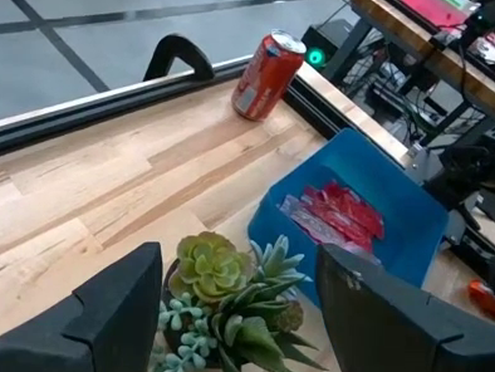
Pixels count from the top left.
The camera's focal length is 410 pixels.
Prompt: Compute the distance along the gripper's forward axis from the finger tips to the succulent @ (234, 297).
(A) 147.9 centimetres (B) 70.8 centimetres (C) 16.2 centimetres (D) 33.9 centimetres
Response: (C) 16.2 centimetres

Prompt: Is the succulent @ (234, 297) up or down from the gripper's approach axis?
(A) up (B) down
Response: (B) down

